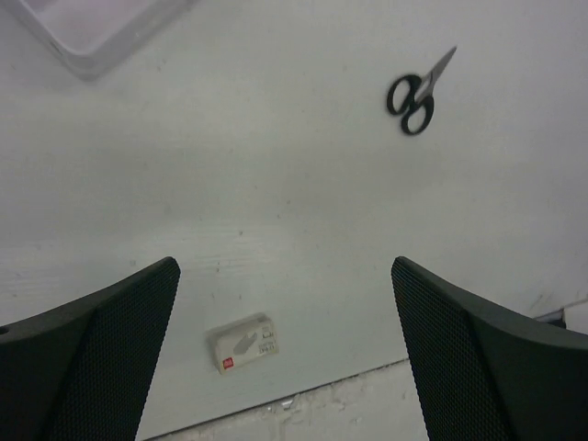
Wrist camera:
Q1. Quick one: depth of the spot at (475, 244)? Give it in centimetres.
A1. 44.0

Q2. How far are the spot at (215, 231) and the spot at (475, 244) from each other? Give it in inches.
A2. 12.7

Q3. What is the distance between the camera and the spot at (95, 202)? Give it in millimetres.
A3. 249

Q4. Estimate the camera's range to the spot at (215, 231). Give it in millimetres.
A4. 291

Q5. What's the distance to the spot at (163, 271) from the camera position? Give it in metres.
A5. 0.136

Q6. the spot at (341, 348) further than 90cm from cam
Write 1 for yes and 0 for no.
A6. 0

